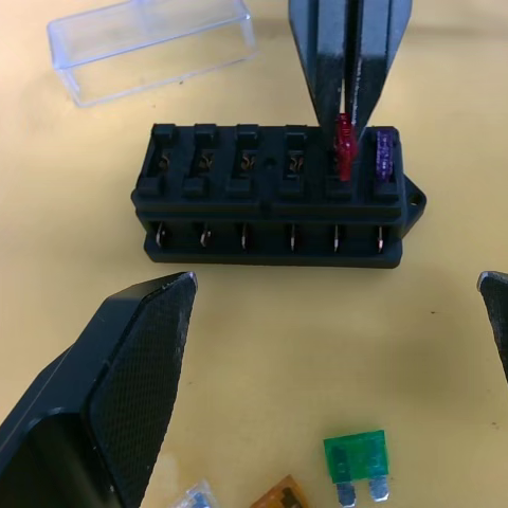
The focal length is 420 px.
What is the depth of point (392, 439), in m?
0.117
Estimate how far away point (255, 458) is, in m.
0.118
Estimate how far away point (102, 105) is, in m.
0.184
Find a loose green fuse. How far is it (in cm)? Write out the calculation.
Location: (356, 458)
Edges: (329, 474), (388, 465)
Span in pixels = √((388 - 329)² + (474 - 465)²) = 60 px
Actual span ≈ 1.6 cm
Distance = focal length · actual span / span in pixels = 420 · 1.6 / 60 = 11.2 cm
